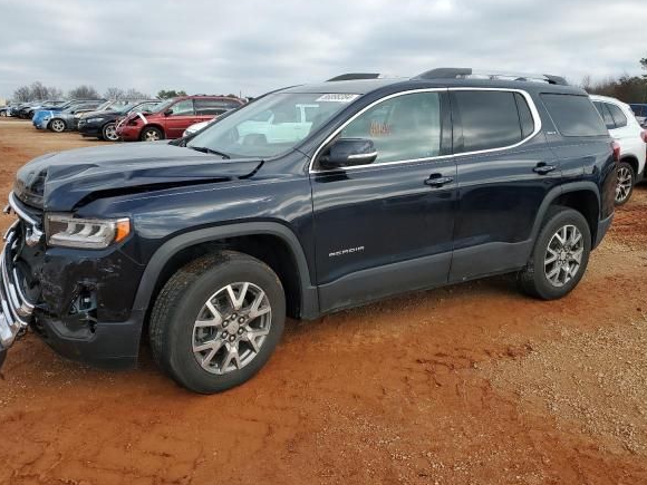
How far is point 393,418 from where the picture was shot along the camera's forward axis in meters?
3.22

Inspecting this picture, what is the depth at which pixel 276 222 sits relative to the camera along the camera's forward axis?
3361 mm

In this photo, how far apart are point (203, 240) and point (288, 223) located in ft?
1.77

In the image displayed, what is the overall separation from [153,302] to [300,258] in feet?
3.00

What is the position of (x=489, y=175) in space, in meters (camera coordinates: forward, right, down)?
(4.32, 1.26, -0.51)

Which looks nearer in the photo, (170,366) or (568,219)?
(170,366)

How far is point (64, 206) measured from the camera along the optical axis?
116 inches

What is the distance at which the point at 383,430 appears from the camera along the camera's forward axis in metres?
3.10

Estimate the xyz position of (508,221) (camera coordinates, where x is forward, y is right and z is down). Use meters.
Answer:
(4.52, 1.47, -0.17)

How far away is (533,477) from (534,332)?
183 cm

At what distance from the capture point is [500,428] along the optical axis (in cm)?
315

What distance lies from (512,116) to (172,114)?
15.4 meters

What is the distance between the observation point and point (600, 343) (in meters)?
4.26

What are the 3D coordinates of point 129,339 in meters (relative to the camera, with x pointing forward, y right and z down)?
(3.04, -1.05, 0.53)

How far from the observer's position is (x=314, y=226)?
351cm

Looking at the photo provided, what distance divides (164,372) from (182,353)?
0.25 metres

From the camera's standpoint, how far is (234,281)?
3.25 m

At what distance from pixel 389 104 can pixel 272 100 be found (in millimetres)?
1146

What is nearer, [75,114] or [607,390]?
[607,390]

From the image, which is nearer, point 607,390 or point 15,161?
point 607,390

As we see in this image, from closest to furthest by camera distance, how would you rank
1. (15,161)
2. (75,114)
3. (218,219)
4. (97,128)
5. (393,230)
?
(218,219), (393,230), (15,161), (97,128), (75,114)

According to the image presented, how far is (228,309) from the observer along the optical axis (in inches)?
130

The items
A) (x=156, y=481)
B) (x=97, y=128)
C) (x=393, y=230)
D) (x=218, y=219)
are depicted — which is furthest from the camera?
(x=97, y=128)
